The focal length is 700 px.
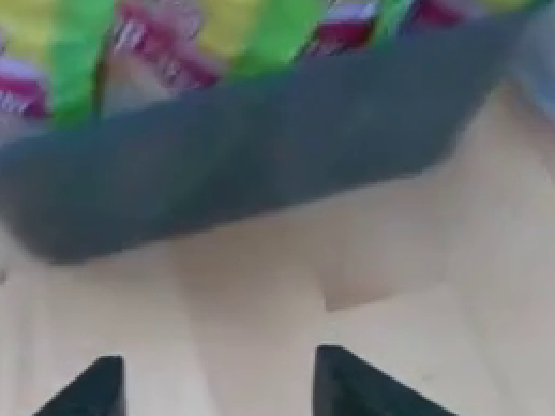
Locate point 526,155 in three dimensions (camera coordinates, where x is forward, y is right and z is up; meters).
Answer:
(0.279, 0.089, 0.018)

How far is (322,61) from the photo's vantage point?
0.196m

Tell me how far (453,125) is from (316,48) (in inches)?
2.75

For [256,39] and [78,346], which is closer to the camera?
[256,39]

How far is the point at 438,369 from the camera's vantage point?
23.4 cm

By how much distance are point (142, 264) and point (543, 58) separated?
16.2 cm

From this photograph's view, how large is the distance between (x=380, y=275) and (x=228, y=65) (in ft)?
0.314

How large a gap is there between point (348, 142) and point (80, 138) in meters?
0.088

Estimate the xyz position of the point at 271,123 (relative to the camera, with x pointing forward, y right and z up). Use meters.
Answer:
(0.209, -0.003, 0.024)

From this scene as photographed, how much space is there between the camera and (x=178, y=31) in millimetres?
198

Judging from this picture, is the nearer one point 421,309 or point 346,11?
point 346,11

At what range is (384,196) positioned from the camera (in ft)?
0.879

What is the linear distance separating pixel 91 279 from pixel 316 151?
9.1 centimetres

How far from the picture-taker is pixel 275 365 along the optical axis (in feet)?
0.761

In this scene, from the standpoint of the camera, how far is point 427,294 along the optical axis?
248 mm

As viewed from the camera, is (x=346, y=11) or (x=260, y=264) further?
(x=260, y=264)

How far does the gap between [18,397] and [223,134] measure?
0.112 metres

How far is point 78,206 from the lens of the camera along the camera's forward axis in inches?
8.24

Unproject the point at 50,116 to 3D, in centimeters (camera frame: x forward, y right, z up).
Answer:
(19.0, -6.3, 2.6)

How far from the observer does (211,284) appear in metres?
0.247

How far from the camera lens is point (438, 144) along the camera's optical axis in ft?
0.843
